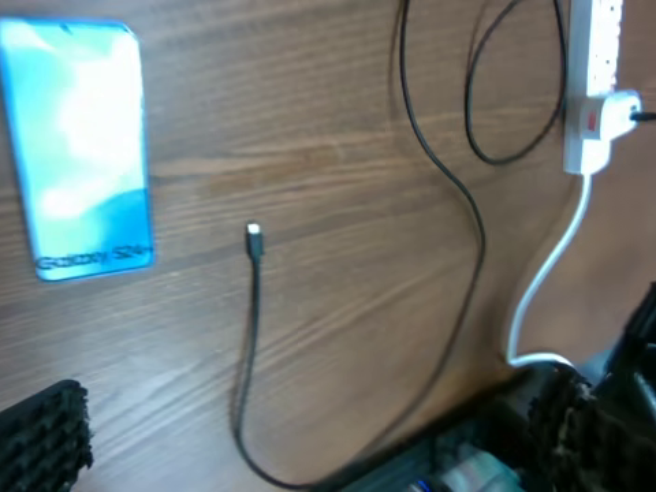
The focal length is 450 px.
> Not the pixel distance, the real one: how far is the surface at x=163, y=116 from the surface at x=559, y=163?
478 mm
> Range to the surface at x=645, y=238?
747 mm
> farther from camera: the surface at x=155, y=371 than the surface at x=637, y=63?
no
> How far is the surface at x=559, y=163 beyond the surface at x=163, y=116 as seen from the camera?
266 mm
> Estimate, in the real 3D scene, the distance from the surface at x=34, y=428 to the surface at x=637, y=63.
746 mm
> Compute the norm of the vector from the surface at x=645, y=238 to the surface at x=155, y=371.
774 mm
> Is the camera more than 100 mm away from the surface at x=34, y=428?
no
> How far does the camera sit from the surface at x=183, y=261?
331 mm
